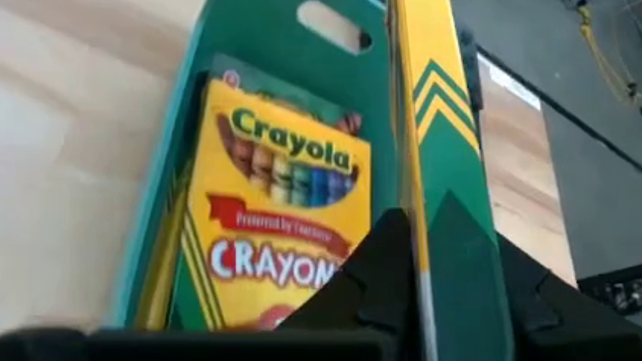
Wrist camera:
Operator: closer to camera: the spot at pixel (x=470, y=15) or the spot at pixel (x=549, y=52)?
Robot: the spot at pixel (x=470, y=15)
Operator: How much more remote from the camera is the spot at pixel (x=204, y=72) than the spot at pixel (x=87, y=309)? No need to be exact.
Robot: about 26 millimetres
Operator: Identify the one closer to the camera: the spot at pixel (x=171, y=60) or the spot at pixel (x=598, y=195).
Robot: the spot at pixel (x=171, y=60)
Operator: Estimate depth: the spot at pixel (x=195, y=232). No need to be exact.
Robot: about 148 millimetres
